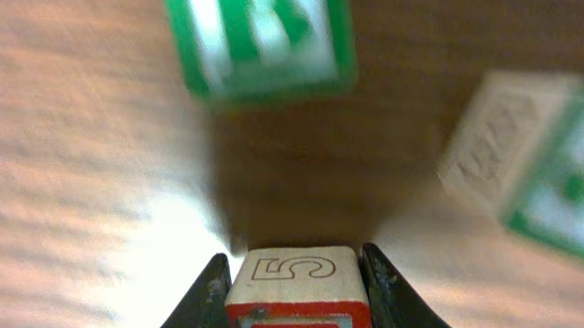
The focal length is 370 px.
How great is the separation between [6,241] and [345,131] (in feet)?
0.332

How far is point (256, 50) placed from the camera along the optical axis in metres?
0.060

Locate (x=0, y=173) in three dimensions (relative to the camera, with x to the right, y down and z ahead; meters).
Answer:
(-0.080, 0.003, 0.099)

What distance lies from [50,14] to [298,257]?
3.42 inches

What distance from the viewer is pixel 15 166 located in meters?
0.098

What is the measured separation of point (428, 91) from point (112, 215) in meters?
0.090

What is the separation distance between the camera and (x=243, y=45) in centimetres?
6.0

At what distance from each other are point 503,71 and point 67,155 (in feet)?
0.374

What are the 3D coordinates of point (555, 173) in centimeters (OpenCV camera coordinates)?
(4.6, 0.2, 6.5)

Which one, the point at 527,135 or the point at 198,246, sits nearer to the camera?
the point at 527,135

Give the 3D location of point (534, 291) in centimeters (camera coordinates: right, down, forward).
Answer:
(6.8, 3.5, 10.5)

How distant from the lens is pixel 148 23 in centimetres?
8.8

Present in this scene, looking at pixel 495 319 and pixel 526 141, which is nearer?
pixel 526 141

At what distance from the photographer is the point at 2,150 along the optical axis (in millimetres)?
97

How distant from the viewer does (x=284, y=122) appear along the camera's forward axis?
9.4 centimetres

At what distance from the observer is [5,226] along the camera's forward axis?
103 millimetres

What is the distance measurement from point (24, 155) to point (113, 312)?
52mm

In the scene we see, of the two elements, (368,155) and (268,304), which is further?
(368,155)

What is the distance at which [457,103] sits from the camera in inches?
3.61

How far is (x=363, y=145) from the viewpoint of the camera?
95 mm

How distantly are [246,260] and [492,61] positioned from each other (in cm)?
7.8
